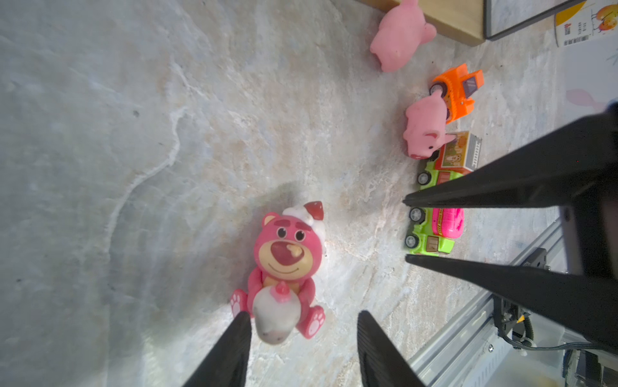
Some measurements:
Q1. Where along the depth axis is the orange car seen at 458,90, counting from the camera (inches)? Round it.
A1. It's roughly 8 inches from the lens.

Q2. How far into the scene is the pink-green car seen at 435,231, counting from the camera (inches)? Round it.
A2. It's 7 inches away.

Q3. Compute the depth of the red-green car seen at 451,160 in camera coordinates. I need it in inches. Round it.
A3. Estimated at 7 inches.

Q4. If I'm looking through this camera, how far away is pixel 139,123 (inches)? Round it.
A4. It's about 4 inches away.

